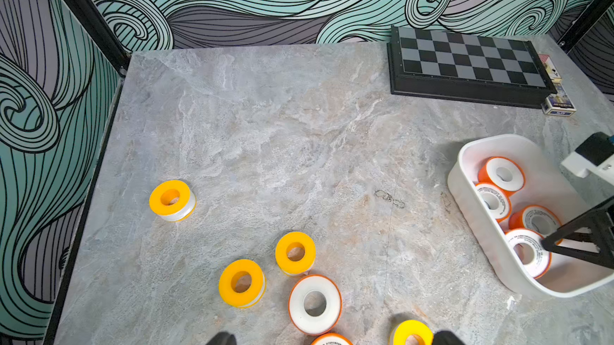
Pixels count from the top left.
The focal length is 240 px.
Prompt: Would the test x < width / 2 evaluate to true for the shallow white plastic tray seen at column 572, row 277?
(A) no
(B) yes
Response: A

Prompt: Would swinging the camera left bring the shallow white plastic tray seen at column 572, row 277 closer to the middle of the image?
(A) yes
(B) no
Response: B

